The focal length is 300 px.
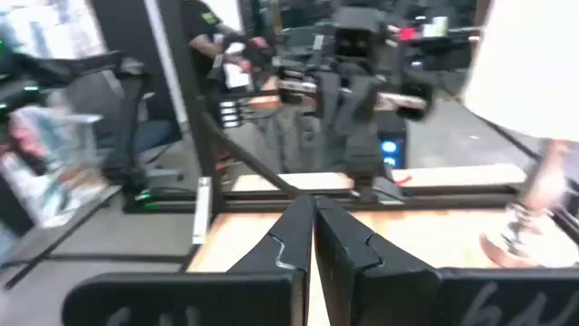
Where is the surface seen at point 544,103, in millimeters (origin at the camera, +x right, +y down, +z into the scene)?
(282, -66, 322)

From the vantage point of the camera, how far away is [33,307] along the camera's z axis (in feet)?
5.321

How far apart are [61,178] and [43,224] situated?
1.319ft

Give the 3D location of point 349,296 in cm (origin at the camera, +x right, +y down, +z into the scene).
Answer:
(1.4, 3.2, 7.0)

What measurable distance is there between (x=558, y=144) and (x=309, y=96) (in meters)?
0.367

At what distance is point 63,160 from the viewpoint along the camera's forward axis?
2549mm

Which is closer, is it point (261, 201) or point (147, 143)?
point (261, 201)

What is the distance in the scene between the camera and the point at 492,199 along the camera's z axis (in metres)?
0.649

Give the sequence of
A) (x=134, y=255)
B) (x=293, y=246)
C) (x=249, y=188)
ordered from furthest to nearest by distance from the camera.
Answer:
1. (x=134, y=255)
2. (x=249, y=188)
3. (x=293, y=246)

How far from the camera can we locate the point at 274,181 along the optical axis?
2.249 feet

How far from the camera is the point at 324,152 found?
2445 millimetres

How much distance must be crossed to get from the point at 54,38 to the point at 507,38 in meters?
3.082

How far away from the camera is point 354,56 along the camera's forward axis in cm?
32.2

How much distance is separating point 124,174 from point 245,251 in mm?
375

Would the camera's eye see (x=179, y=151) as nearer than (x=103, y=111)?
No

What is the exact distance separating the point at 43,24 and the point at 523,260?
319.4cm

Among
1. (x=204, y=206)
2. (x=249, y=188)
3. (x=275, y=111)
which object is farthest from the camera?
(x=275, y=111)

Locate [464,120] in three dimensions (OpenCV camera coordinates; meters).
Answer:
(1.921, -0.466, 3.225)

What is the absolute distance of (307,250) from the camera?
0.067 meters

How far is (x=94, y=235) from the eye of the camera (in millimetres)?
2167

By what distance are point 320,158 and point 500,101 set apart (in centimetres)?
198.1

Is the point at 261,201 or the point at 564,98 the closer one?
the point at 564,98

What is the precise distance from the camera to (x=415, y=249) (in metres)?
0.567
